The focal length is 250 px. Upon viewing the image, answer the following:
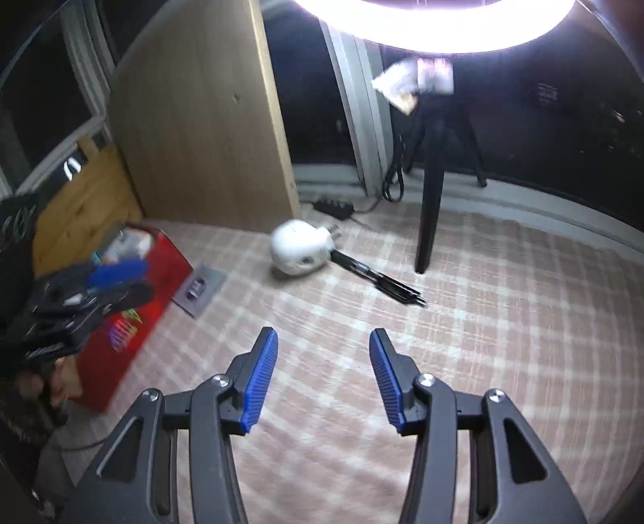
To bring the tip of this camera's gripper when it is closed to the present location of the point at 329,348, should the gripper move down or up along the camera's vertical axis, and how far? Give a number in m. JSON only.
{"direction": "down", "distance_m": 0.040}

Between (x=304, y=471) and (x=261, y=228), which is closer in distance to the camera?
(x=304, y=471)

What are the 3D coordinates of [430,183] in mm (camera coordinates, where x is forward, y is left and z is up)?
(209, -103, 80)

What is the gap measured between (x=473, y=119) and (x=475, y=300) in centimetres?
23.7

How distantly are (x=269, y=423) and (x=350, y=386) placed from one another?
83 millimetres

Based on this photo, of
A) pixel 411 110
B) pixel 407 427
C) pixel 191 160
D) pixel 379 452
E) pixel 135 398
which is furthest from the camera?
pixel 191 160

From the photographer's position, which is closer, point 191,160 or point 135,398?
point 135,398

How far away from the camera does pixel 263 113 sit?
237 mm

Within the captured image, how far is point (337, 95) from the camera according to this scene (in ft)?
0.969

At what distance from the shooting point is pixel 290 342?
24.2 cm

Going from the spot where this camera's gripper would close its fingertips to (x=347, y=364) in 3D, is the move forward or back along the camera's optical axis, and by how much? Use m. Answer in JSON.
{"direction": "forward", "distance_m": 0.084}

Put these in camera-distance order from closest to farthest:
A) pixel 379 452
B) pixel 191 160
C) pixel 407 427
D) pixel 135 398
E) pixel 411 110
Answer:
pixel 407 427
pixel 379 452
pixel 411 110
pixel 135 398
pixel 191 160

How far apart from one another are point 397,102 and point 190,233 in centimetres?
43.0

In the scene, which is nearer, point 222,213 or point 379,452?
point 379,452

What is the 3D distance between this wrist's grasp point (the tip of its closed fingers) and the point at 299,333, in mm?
124

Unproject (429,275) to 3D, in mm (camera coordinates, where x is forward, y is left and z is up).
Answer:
(250, -115, -7)

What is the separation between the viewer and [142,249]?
0.304 metres

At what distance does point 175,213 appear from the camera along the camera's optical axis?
0.482 m

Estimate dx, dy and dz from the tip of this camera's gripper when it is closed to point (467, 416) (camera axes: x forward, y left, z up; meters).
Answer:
(-0.070, -0.045, -0.011)

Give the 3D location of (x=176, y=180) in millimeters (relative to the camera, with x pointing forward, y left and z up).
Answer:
(402, 286, 171)

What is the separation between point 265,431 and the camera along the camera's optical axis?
0.187 metres

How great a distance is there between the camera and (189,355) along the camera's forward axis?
0.851ft

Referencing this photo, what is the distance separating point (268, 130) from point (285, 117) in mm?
154

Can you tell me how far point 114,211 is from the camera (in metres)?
0.527

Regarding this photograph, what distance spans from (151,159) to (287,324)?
46.9 cm

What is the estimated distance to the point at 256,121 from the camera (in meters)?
0.248

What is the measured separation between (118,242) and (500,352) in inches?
21.77
